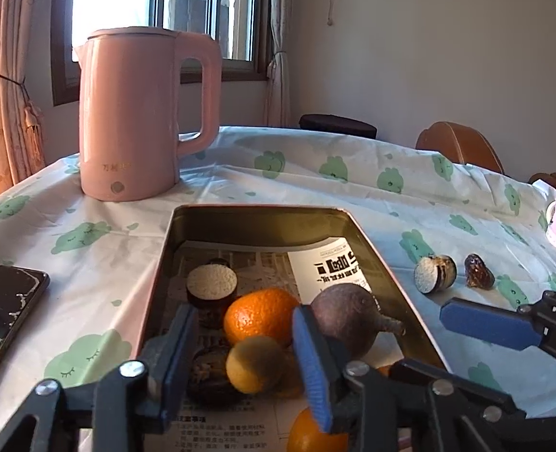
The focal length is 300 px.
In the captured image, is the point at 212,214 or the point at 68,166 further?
the point at 68,166

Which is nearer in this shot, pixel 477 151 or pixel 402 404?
pixel 402 404

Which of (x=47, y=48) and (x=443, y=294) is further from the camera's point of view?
(x=47, y=48)

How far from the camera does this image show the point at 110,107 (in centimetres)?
27.5

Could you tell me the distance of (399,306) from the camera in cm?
16.7

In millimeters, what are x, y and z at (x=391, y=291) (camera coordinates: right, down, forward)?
(74, 41, 178)

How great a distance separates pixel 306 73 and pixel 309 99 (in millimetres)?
247

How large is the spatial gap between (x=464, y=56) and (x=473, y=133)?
1154 millimetres

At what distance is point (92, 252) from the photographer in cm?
23.0

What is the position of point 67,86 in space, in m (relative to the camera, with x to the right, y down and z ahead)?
(-0.722, -0.509, 0.753)

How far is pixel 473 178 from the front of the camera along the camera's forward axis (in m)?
0.449

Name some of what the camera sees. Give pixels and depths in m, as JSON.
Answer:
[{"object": "round purple-brown fruit", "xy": [344, 326], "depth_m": 0.145}, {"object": "dried date", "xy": [479, 271], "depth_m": 0.238}, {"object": "metal tin", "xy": [267, 213], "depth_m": 0.250}, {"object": "pink kettle", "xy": [147, 114], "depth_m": 0.302}, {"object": "cut dark fruit", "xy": [212, 285], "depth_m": 0.176}, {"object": "small yellow-brown fruit", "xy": [255, 364], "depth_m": 0.114}]

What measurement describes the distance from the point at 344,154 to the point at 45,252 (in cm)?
41.7

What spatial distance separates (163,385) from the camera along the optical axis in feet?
0.232

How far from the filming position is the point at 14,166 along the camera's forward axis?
562 millimetres

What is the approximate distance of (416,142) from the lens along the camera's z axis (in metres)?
2.084

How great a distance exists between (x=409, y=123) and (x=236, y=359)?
2609mm

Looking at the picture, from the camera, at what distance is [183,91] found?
1.377 meters
